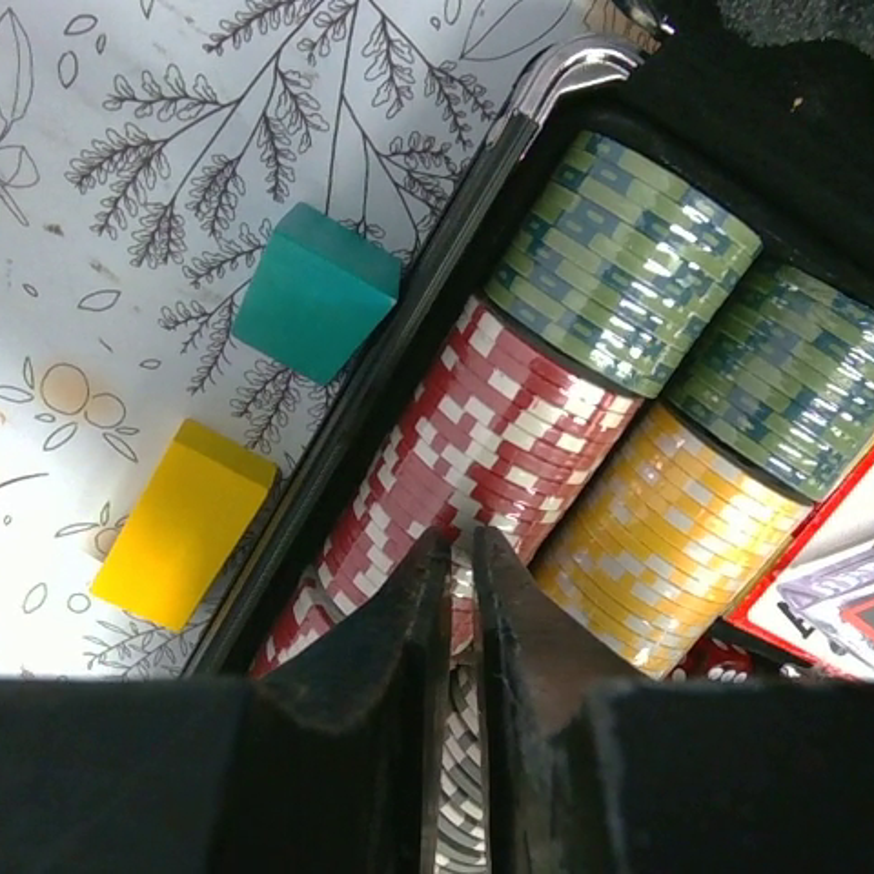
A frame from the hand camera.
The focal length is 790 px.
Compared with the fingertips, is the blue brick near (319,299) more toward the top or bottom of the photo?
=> Top.
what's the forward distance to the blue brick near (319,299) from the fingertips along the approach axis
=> 0.035m.
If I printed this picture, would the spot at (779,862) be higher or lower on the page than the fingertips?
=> Lower.
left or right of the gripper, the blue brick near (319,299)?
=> Left.
